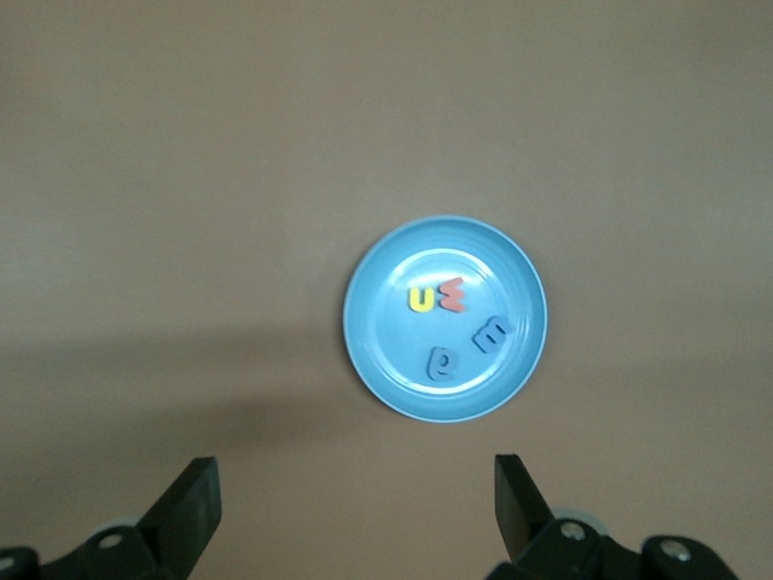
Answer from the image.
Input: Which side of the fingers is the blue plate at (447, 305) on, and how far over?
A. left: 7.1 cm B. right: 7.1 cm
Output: B.
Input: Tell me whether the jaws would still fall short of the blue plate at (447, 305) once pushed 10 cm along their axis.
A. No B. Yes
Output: B.
